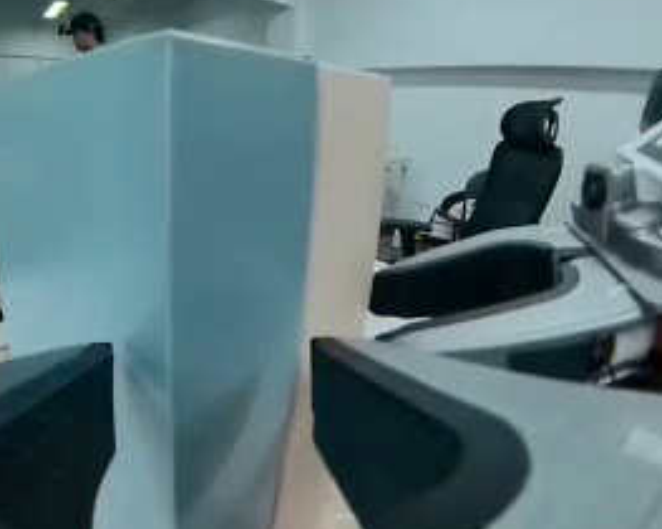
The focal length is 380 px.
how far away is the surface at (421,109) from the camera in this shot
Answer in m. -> It's 2.944 m away.
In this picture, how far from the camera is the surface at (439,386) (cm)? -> Looks like 8.4 cm.
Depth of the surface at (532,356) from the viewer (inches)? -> Approximately 5.2 in.
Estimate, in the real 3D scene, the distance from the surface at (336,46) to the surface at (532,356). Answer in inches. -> approx 137.8 in
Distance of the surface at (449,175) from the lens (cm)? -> It's 300.3 cm away.
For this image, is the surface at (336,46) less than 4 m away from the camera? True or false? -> true
